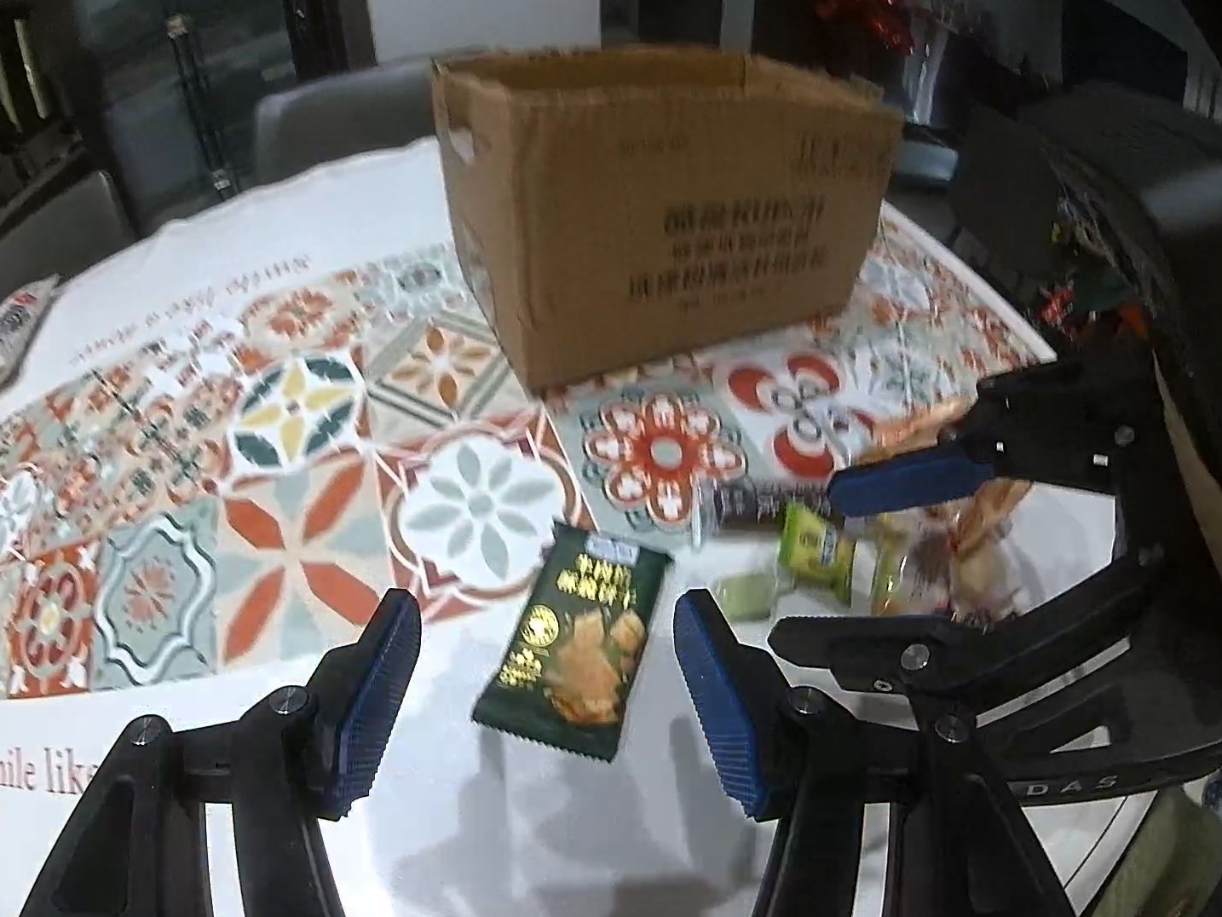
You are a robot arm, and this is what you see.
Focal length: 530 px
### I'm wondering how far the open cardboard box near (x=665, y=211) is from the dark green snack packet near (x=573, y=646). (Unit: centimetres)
18.1cm.

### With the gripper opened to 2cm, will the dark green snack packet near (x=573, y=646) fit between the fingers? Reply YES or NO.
NO.

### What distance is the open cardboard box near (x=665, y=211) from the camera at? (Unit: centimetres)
20.2cm.

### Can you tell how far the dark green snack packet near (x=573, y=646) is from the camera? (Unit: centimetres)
18.3cm.

